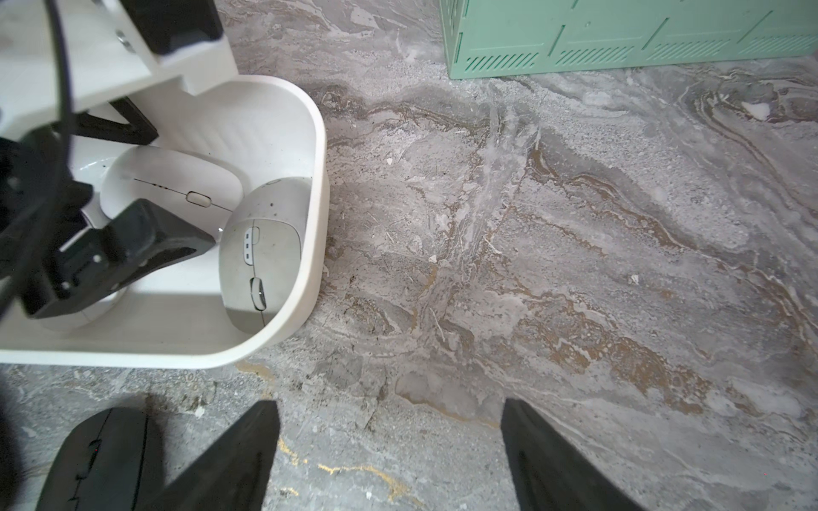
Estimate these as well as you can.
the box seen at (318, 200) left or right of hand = Left
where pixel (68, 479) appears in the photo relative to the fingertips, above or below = Below
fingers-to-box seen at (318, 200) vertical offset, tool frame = Up: 4.1 cm
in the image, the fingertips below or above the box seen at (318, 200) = Below
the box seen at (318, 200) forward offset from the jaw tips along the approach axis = 9.2 cm
